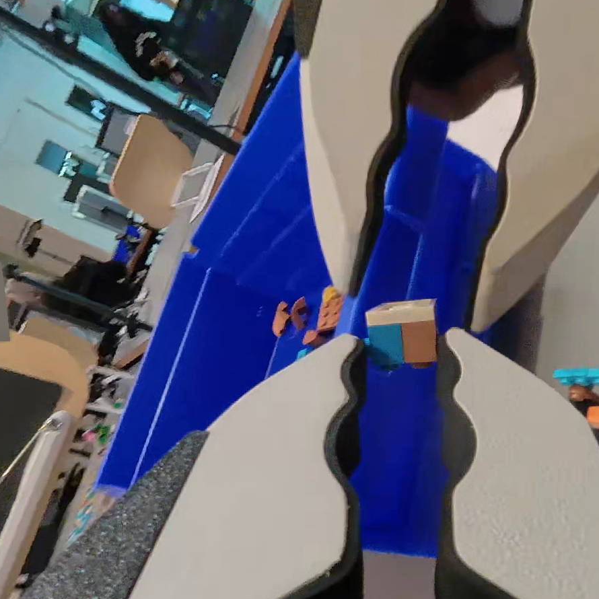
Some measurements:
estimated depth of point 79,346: 1.94 m
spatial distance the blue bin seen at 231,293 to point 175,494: 0.43 m
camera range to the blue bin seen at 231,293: 0.51 m
